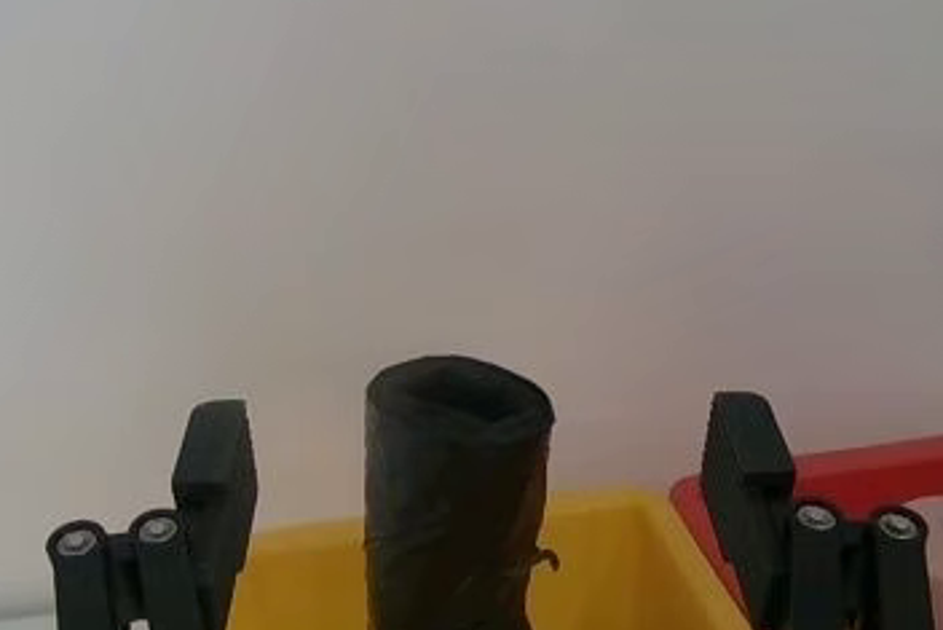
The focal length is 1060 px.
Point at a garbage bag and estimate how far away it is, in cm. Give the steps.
Position in the image: (459, 427)
Endpoints: (365, 510), (542, 510)
Apparent span = 542 − 365 = 177 px
Real span ≈ 4.7 cm
Distance from the camera = focal length × real span / apparent span = 1060 × 4.7 / 177 = 28.1 cm
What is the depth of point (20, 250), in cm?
39.1
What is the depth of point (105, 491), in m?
0.44
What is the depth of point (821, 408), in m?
0.48
